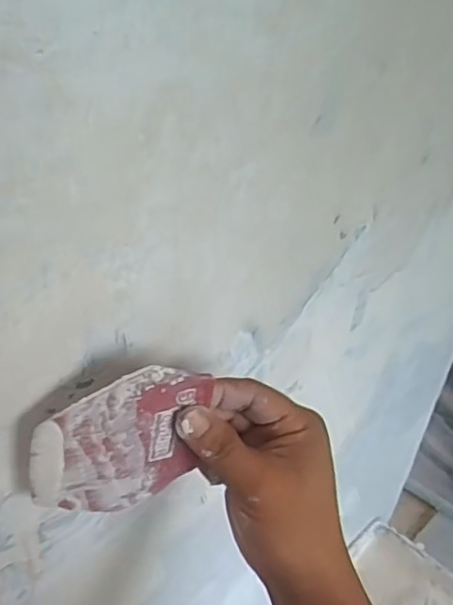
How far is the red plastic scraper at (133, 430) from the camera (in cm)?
32.9
